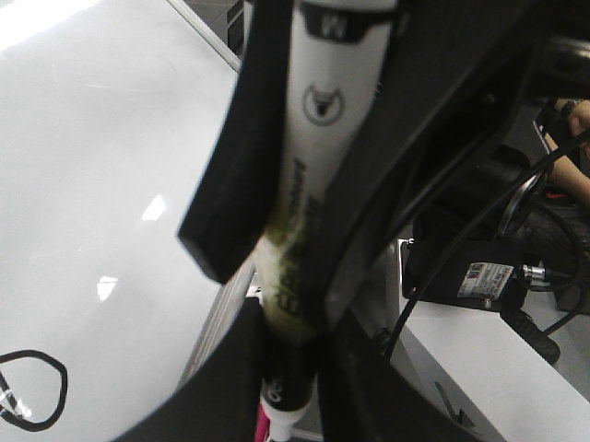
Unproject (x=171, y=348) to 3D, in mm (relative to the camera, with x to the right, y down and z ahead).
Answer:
(-72, 85, 266)

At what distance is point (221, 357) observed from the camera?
3.27 inches

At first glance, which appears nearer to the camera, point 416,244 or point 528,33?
point 528,33

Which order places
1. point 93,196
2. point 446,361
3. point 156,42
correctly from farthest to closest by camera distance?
point 446,361 > point 156,42 > point 93,196

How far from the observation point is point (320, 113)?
6.8 centimetres

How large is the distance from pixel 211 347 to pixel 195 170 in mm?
136

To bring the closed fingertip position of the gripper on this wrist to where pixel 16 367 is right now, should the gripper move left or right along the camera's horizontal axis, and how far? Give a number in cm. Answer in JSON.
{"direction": "left", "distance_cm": 12.4}

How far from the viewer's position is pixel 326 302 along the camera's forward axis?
0.08 metres

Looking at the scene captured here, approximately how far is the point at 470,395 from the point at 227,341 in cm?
40.2

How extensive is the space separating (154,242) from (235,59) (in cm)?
23.7

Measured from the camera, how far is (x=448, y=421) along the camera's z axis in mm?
67

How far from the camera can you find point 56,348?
221 millimetres

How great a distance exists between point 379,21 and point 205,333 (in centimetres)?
25.4

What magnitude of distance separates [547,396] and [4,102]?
498 millimetres

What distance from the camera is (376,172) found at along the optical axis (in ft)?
0.23

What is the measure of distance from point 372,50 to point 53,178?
24.2 cm

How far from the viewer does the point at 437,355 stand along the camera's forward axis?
42.9 centimetres

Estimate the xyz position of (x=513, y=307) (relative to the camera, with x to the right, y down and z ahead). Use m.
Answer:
(0.222, 0.106, 0.466)

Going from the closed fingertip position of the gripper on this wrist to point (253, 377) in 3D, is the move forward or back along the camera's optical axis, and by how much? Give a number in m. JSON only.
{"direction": "back", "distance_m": 0.037}

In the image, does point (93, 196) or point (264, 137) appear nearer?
point (264, 137)

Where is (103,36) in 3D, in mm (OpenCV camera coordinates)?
(-140, -121, 334)

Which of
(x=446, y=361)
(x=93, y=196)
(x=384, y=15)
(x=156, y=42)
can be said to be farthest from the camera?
(x=446, y=361)

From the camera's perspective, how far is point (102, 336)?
24.0 centimetres

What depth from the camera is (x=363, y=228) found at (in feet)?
0.24

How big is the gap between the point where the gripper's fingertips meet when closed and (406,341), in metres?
0.36

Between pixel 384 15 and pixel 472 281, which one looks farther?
pixel 472 281

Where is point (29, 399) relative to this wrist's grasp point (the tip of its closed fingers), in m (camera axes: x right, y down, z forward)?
(-0.118, 0.054, 0.086)
